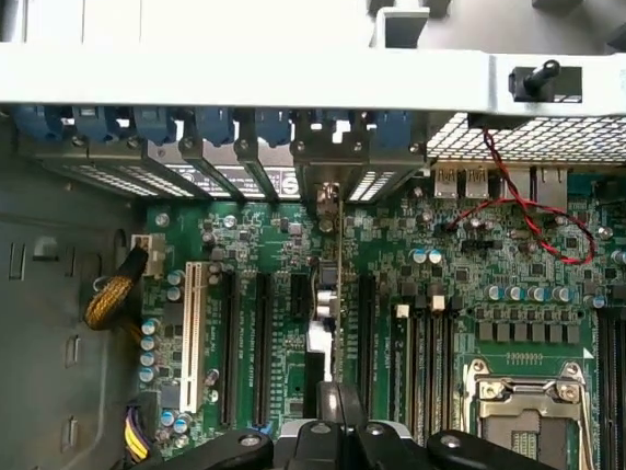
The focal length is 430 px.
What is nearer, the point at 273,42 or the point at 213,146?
the point at 213,146

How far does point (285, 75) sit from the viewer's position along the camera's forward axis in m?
0.114

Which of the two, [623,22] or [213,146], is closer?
[213,146]

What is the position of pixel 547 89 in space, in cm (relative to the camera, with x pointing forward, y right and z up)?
(11.5, 6.3, 3.9)

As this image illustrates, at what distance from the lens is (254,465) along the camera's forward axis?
96mm

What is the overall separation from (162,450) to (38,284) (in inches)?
5.37

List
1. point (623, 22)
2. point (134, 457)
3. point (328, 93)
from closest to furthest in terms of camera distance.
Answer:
1. point (328, 93)
2. point (134, 457)
3. point (623, 22)

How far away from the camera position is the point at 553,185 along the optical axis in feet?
0.774

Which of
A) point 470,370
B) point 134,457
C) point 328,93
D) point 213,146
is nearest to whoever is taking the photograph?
point 328,93

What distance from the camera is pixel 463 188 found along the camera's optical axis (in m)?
0.254

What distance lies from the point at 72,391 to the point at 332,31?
0.262 metres

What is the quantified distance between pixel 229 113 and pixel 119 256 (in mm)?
142

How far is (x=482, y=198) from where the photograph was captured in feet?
0.852

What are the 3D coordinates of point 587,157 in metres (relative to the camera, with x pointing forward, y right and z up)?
(0.222, 0.141, 0.040)

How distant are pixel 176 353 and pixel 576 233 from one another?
0.253 m

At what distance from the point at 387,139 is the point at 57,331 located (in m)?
0.163

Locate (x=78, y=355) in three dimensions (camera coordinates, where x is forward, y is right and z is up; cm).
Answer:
(20.4, -11.3, -5.8)

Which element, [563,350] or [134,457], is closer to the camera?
[134,457]

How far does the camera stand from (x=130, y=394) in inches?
9.91

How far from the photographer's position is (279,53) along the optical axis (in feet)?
0.375

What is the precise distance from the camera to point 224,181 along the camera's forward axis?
208mm

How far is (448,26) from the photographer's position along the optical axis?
283 mm

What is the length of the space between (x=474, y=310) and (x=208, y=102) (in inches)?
8.22
